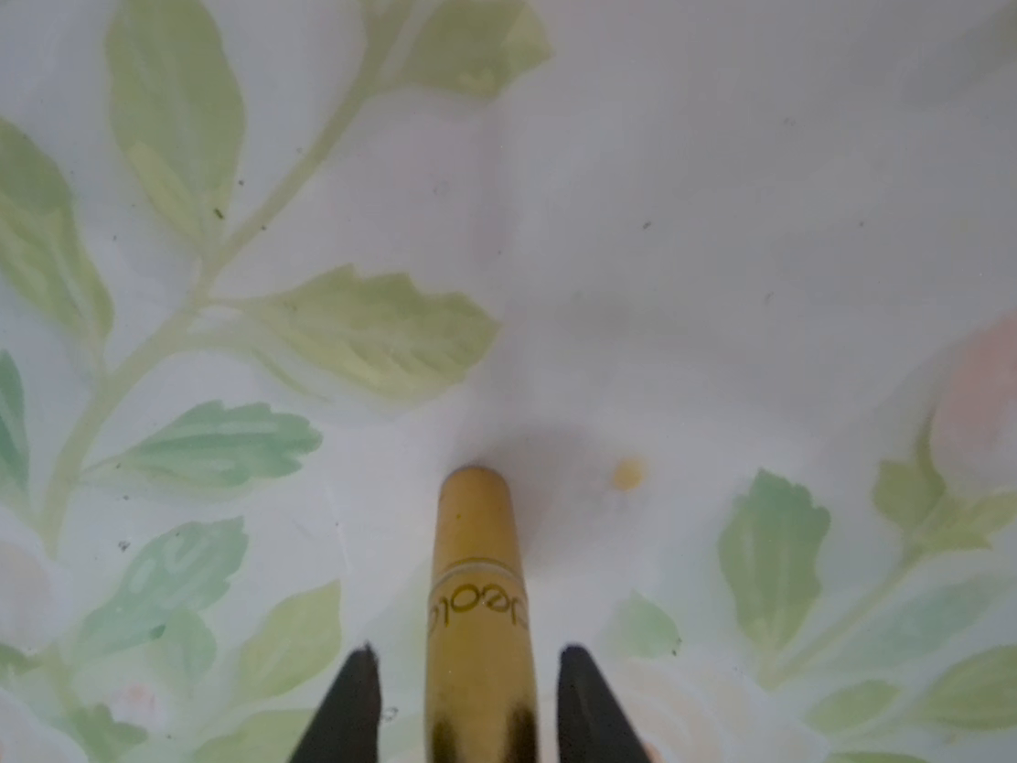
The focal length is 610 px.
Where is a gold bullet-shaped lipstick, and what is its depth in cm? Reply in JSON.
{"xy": [492, 757], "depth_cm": 8.9}
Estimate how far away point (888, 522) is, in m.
0.156
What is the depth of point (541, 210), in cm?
12.8
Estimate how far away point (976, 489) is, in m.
0.153
